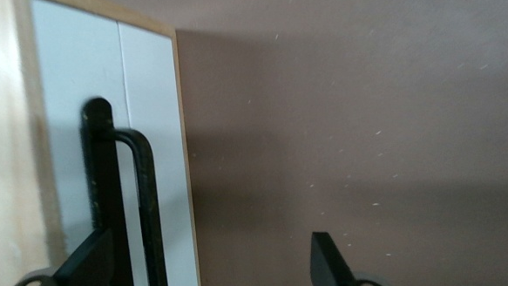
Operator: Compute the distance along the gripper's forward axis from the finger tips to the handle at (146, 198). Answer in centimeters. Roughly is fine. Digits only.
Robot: 4
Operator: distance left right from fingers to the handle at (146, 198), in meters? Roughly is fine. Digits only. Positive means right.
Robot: -0.04
